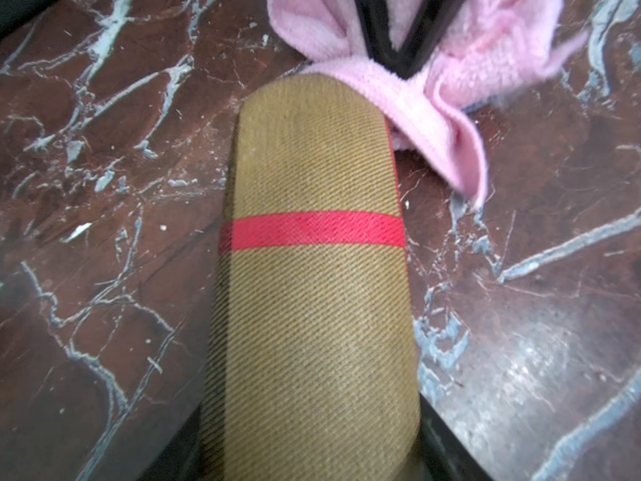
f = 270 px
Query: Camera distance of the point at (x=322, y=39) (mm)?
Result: 132 millimetres
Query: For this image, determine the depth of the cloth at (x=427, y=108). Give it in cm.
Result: 10.8 centimetres
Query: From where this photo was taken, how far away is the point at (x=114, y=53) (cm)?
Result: 17.0 centimetres
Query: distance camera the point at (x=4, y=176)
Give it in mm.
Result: 151 millimetres
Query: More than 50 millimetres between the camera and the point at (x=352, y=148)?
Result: Yes
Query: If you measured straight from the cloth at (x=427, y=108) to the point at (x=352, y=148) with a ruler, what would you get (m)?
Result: 0.040 metres
